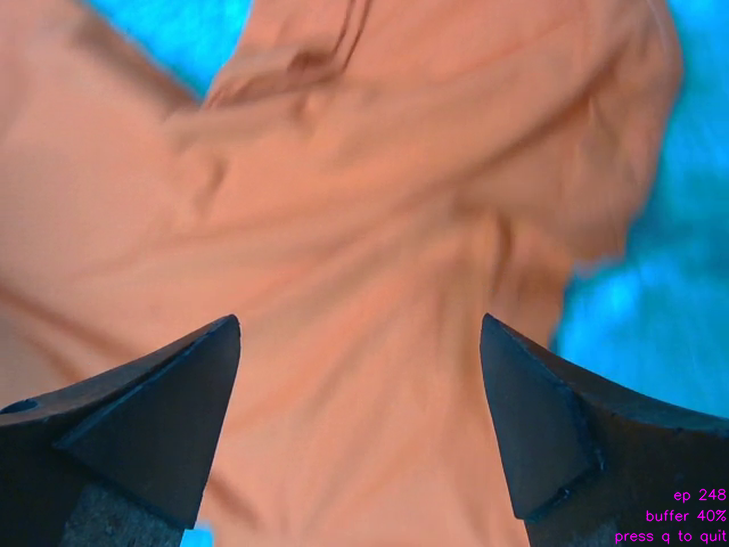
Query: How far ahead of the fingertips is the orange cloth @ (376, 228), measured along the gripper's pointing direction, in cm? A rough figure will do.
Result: Approx. 8 cm.
